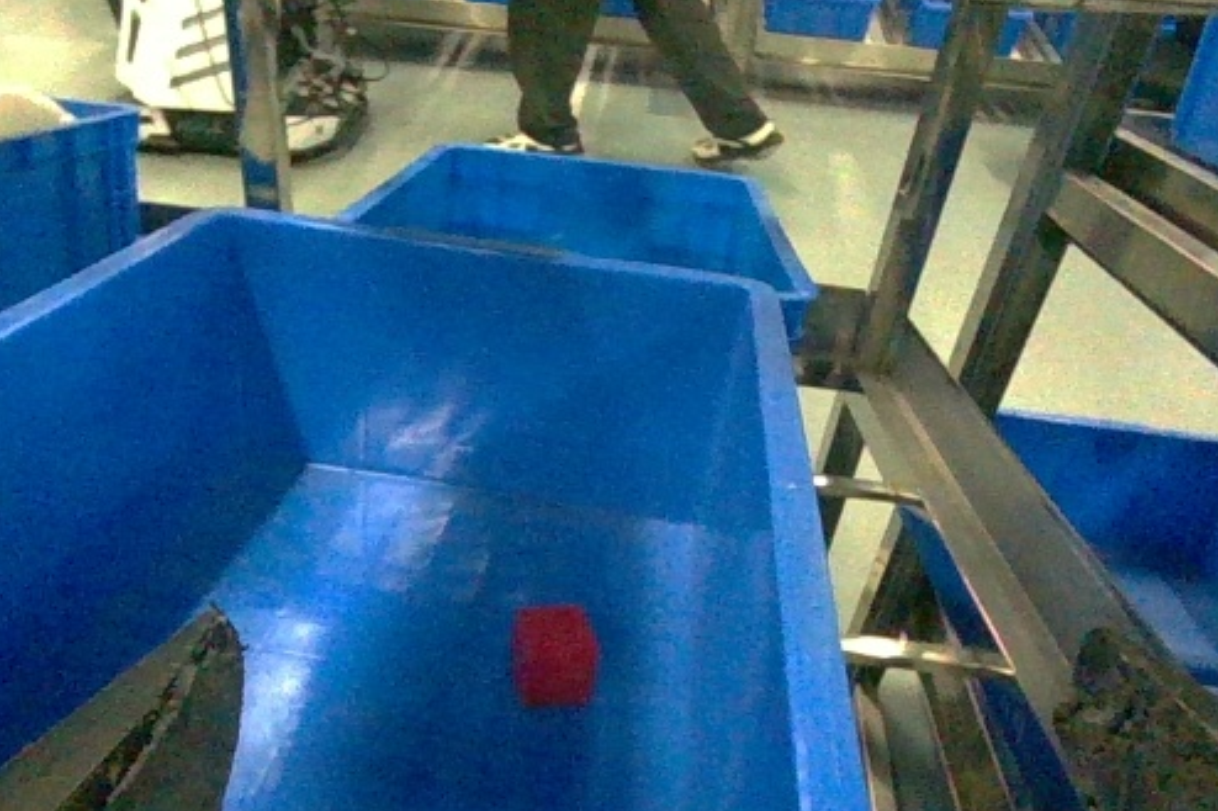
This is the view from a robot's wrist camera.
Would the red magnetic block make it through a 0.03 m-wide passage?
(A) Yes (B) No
(B) No
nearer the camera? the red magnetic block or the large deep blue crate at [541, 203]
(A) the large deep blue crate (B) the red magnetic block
(B) the red magnetic block
